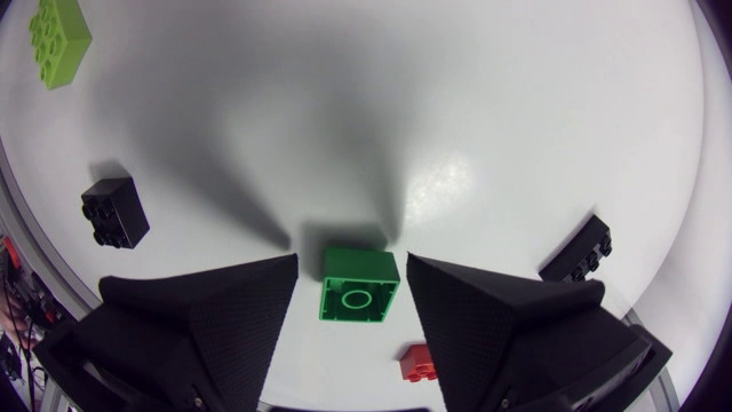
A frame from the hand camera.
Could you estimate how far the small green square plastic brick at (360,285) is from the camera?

Roughly 4.3 in.

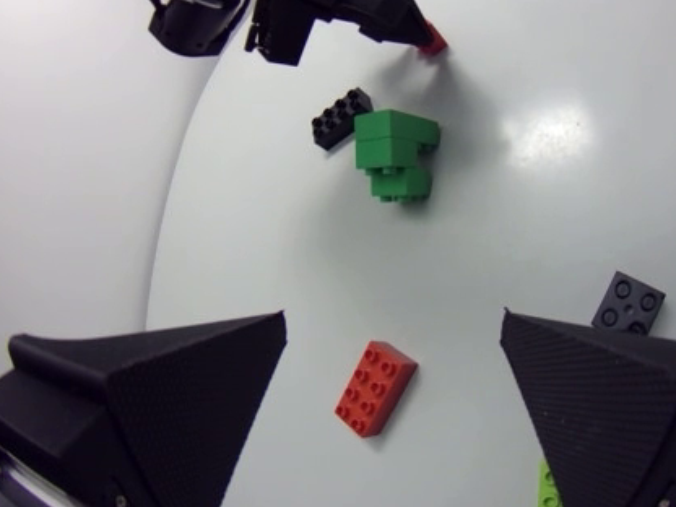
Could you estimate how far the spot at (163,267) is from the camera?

Roughly 23.9 in.

